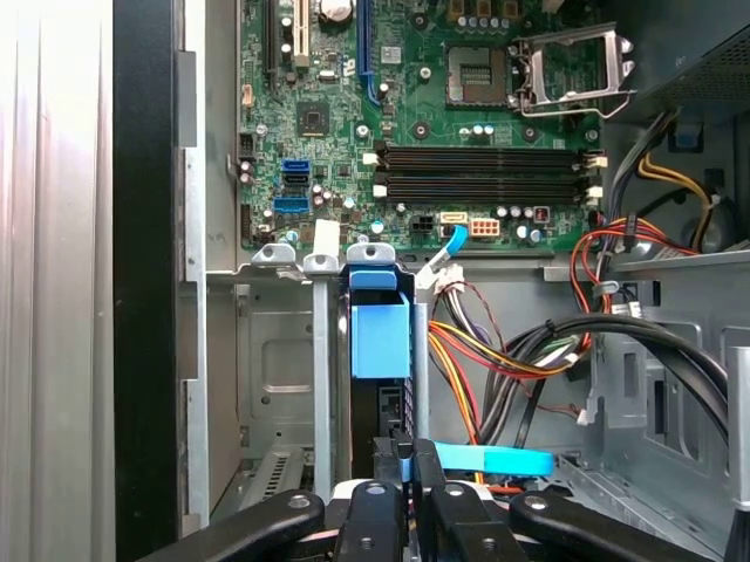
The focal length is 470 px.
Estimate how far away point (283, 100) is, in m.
0.308
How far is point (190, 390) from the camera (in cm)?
15.2
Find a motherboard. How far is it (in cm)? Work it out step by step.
Position in the image: (387, 125)
Endpoints: (239, 125), (599, 125)
Span in the image = 599 - 239 = 360 px
True span ~ 24.7 cm
Depth = focal length * true span / span in the image = 470 * 24.7 / 360 = 32.2 cm
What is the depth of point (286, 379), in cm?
32.0
